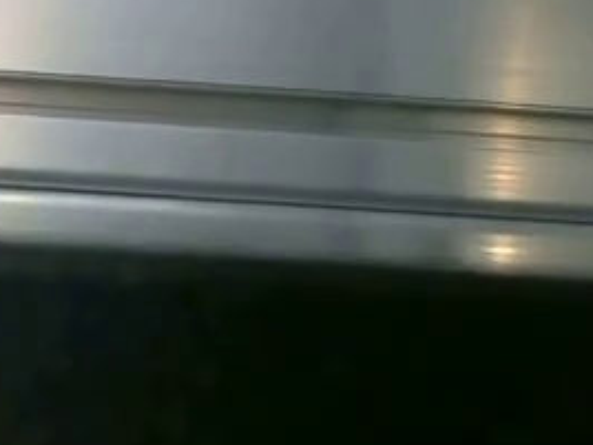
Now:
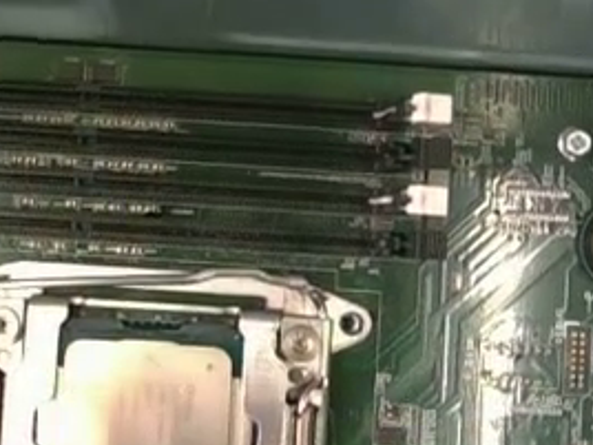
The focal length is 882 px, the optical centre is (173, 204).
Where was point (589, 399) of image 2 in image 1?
out of view
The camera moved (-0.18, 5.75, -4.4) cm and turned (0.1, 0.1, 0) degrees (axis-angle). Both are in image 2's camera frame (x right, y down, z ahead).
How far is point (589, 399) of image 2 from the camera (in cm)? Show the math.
Match in image 1: out of view, so can't triangulate
Depth by eye ≈ 20.8 cm
